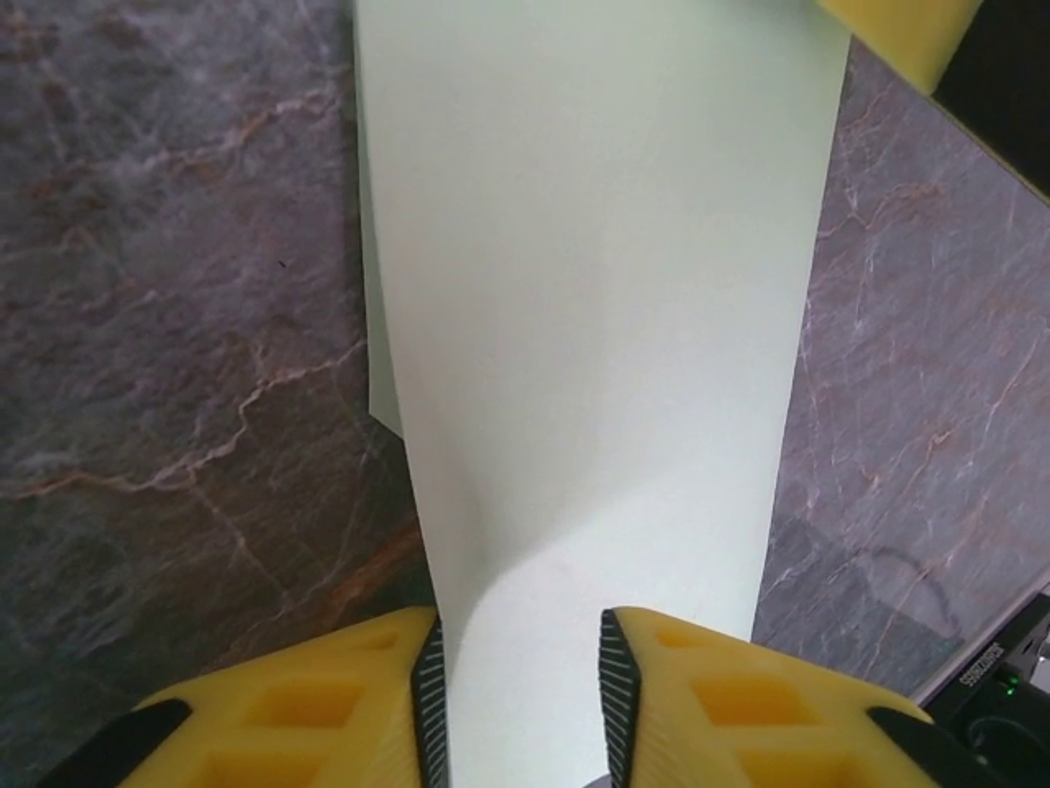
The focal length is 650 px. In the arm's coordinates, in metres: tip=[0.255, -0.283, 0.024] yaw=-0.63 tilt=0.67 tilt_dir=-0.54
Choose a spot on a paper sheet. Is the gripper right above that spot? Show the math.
Paper sheet: at (596, 168)
Going straight down, the gripper lands at: (475, 588)
Offset right in the image ≈ 0.024 m
Offset up in the image ≈ 0.062 m
Image right, in the arm's axes = (cos(yaw), sin(yaw)) = (cos(-0.63), sin(-0.63)) = (0.808, -0.589)
Image up, in the arm's axes = (-sin(yaw), cos(yaw)) = (0.589, 0.808)
Move = offset right × image right + offset up × image up = 0.024 × (0.808, -0.589) + 0.062 × (0.589, 0.808) = (0.056, 0.036) m
Goal = tip + move = (0.255, -0.283) + (0.056, 0.036) = (0.311, -0.247) m
Distance to move = √(0.056² + 0.036²) = 0.067 m
Lined up (within 0.02 m)? 0.067 ≥ 0.02, so no
